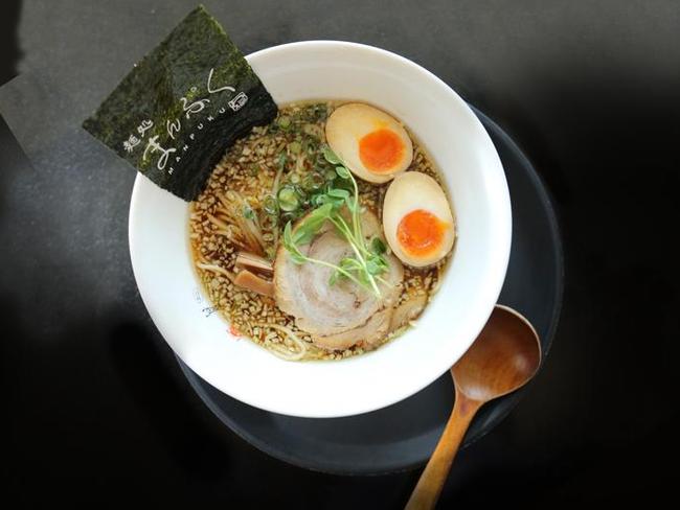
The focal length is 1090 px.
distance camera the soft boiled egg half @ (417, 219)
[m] 0.640 meters
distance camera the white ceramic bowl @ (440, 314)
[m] 0.640 meters
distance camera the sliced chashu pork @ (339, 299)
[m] 0.661 meters
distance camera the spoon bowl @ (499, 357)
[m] 0.661 meters
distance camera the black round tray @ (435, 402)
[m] 0.674 meters
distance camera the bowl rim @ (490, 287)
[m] 0.607 meters
